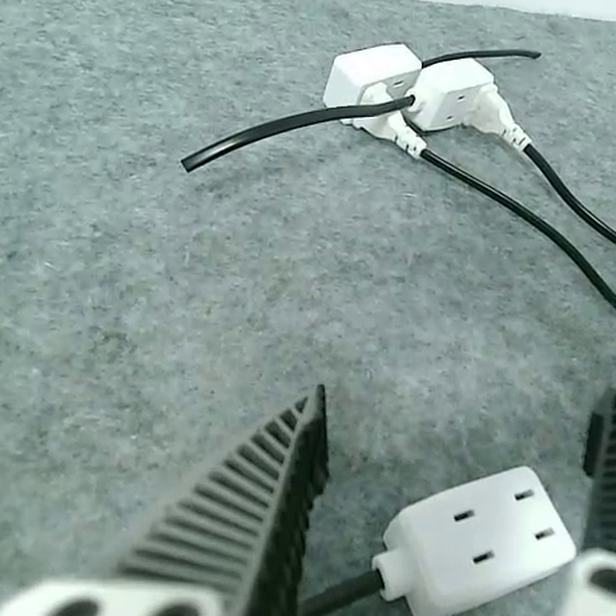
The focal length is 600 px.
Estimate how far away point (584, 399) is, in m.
0.236
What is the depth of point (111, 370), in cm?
19.2
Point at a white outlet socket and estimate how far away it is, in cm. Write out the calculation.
Location: (476, 540)
Edges: (383, 581), (555, 508)
Apparent span = √((555 − 383)² + (581 − 508)²) = 187 px
Real span ≈ 5.6 cm
Distance from the camera = focal length × real span ÷ apparent span = 600 × 5.6 ÷ 187 = 18.0 cm
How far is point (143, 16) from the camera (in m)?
0.329
